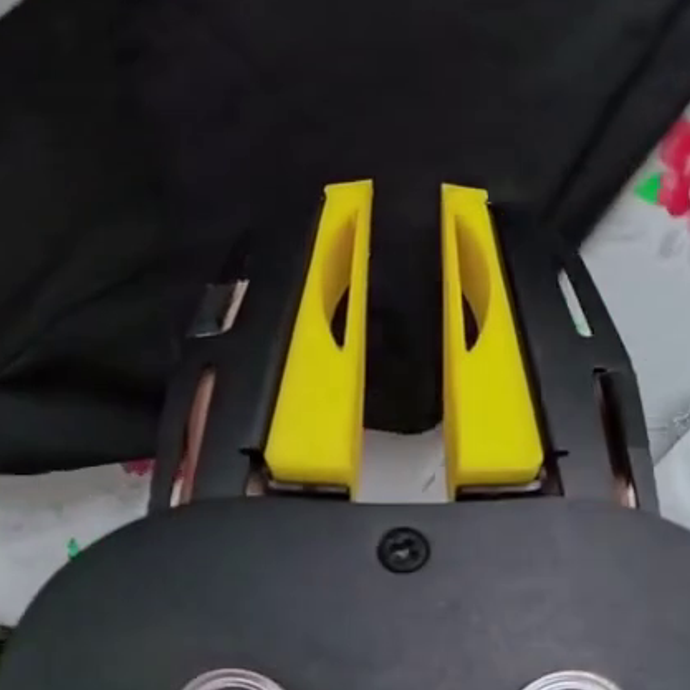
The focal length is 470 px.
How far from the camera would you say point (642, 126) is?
18.3 cm

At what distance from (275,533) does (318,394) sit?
0.026m

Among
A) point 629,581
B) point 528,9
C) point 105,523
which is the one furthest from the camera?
point 105,523

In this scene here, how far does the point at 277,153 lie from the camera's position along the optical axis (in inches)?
8.14

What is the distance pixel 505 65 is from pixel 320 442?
0.651 feet

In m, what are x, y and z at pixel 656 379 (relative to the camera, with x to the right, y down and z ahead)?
(0.153, 0.027, 0.206)

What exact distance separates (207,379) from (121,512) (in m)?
0.242

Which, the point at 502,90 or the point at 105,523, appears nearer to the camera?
the point at 502,90

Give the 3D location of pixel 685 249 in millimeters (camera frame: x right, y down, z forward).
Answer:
(172, -38, 193)

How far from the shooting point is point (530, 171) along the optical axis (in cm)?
19.3

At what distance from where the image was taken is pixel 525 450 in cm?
6.9

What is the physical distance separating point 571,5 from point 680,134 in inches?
3.60

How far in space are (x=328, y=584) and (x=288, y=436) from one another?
25 millimetres

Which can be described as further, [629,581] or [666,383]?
[666,383]

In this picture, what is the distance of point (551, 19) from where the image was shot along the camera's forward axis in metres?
0.173

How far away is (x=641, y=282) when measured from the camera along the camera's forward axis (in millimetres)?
200

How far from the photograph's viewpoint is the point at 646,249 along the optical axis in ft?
0.646

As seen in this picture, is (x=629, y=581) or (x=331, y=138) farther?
(x=331, y=138)

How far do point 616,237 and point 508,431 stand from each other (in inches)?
6.99

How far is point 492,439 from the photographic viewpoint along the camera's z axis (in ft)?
0.233

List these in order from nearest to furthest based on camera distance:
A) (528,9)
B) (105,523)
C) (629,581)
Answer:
(629,581) → (528,9) → (105,523)

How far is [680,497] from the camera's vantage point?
0.210m

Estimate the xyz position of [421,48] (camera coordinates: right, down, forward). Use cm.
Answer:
(3.4, -13.8, 18.6)
